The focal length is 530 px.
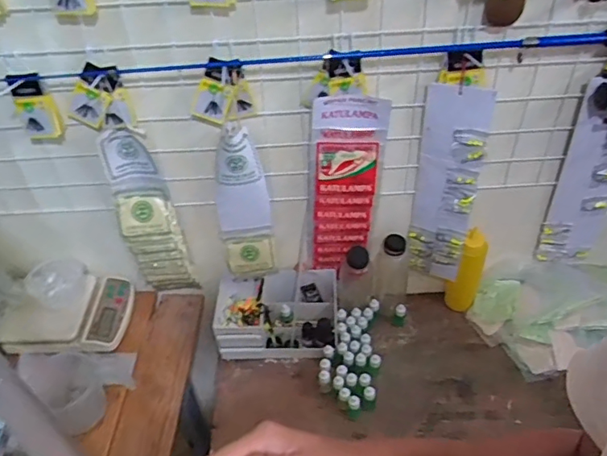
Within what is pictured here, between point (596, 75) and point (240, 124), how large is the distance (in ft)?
1.710

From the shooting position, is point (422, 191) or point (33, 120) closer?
point (33, 120)

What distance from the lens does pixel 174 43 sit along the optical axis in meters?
0.735

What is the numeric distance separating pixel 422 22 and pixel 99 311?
729 millimetres

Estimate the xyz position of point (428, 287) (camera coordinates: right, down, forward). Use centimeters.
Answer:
(25.9, 12.2, 110.2)

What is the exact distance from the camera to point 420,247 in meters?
0.990

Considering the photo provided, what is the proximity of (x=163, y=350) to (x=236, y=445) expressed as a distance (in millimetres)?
594

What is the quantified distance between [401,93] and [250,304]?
474 mm

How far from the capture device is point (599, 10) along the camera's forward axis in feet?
2.246

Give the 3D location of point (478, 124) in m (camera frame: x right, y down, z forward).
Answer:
(0.268, -0.158, 0.816)

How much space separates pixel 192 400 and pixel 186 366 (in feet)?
0.819

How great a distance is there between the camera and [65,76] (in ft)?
2.434

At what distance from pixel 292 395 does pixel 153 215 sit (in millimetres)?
393

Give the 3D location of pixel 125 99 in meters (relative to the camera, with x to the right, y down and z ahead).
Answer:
(-0.258, -0.187, 0.775)

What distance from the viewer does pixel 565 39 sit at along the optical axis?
69.5 centimetres

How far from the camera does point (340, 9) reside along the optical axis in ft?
2.341

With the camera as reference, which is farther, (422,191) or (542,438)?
(422,191)

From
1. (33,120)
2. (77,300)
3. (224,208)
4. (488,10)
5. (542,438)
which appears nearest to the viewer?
(542,438)

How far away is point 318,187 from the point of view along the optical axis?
0.877m

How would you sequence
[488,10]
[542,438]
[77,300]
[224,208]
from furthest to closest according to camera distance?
[77,300], [224,208], [488,10], [542,438]

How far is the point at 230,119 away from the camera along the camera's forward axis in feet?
2.656

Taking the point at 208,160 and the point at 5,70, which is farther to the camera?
the point at 208,160

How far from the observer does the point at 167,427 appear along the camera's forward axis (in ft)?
2.851
